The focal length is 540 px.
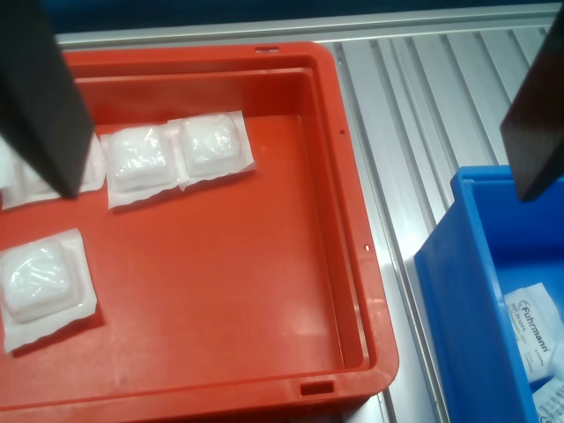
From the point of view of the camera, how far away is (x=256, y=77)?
48.0 cm

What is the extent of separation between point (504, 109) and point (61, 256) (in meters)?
0.444

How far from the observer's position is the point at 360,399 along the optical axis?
367mm

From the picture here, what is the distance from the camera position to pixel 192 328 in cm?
42.8

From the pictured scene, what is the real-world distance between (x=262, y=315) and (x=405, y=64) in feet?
1.035

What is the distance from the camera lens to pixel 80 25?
59.1cm

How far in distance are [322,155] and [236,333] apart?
161mm

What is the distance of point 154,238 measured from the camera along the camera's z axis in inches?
18.13

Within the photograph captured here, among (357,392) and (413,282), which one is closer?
(357,392)

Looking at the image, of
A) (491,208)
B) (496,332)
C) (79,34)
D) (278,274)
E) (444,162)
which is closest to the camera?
(496,332)

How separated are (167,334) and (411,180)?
26.2 centimetres

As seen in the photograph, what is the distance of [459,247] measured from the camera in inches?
15.06

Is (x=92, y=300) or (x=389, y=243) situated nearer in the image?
(x=92, y=300)

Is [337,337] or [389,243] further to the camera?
[389,243]

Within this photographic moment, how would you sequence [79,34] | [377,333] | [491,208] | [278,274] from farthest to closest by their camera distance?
[79,34], [278,274], [491,208], [377,333]

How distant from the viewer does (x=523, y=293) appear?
1.417ft

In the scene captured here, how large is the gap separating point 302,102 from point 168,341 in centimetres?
24.6

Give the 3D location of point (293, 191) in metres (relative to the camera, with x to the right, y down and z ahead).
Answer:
(0.010, -0.013, 0.492)

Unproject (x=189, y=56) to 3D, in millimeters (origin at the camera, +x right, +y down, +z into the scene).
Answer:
(-79, -127, 459)

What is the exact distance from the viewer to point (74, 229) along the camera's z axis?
45.1cm

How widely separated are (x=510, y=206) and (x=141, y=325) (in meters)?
0.296

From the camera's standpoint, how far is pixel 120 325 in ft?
1.392

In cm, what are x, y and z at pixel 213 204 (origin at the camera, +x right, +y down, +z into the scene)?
(-6.1, -0.2, 48.0)
